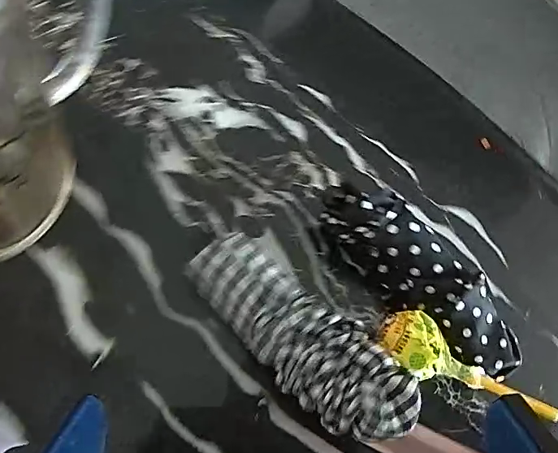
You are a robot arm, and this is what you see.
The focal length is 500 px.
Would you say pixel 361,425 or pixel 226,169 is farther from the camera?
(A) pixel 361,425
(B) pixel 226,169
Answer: B
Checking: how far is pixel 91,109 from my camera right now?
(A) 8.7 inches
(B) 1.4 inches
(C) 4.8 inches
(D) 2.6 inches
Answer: A
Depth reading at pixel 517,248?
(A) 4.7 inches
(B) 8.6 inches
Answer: B
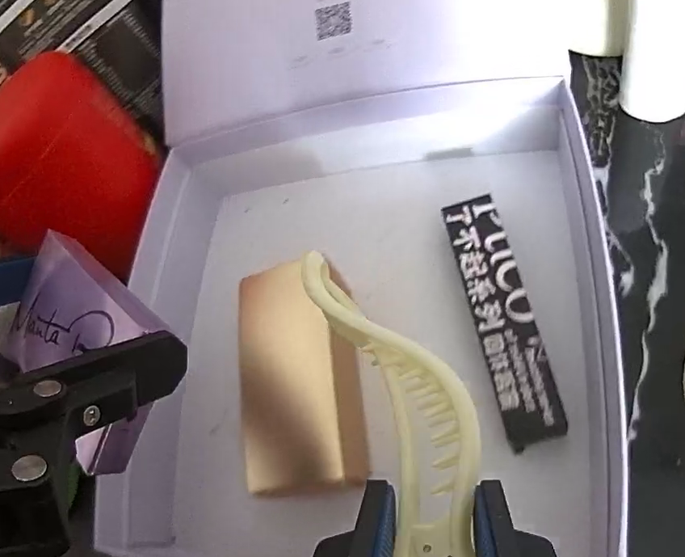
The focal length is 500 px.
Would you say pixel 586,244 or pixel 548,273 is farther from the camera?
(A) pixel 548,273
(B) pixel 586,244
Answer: A
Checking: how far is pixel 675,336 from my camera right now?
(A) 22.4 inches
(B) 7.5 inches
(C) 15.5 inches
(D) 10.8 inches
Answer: B
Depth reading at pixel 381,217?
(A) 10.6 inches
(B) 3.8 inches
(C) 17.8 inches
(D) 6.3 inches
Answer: A
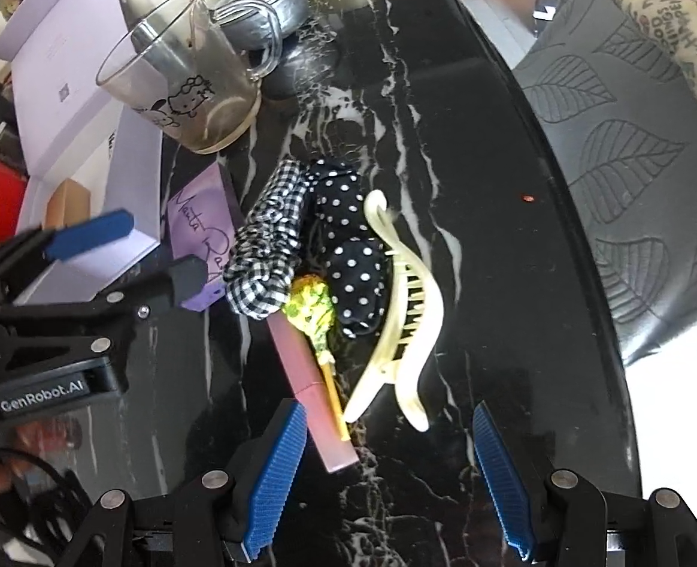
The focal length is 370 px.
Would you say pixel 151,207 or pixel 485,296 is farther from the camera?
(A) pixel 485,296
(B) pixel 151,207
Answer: B
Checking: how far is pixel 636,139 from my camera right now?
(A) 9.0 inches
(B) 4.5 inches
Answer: A
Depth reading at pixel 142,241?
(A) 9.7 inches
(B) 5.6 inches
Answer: A
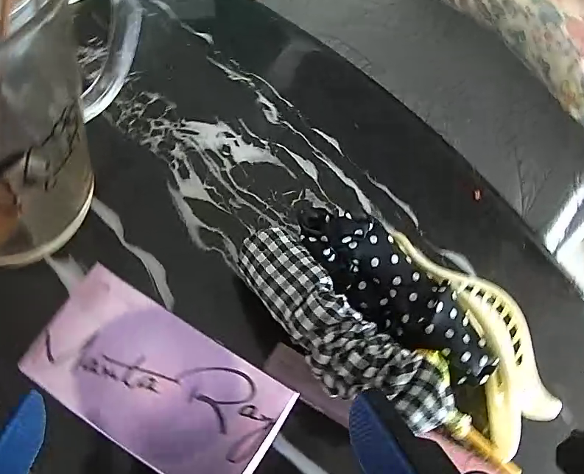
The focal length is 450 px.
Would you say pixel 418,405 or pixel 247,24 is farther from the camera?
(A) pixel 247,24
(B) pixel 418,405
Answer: A
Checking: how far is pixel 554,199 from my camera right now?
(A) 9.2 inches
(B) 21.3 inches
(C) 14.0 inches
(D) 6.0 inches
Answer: C
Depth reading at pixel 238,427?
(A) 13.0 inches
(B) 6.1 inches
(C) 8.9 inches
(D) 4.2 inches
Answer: B
